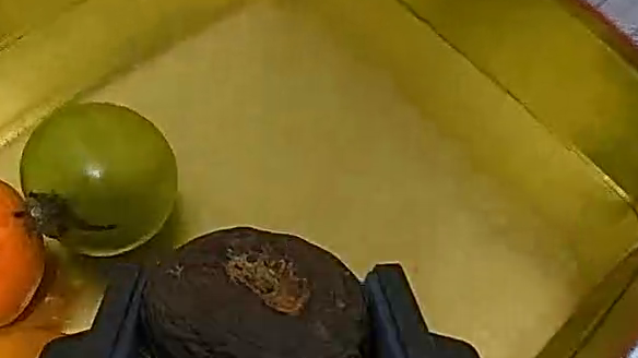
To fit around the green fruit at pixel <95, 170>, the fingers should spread 3.5 centimetres.
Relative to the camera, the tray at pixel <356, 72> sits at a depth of 19.4 centimetres.
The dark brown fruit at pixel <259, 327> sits 9.6 centimetres from the camera.
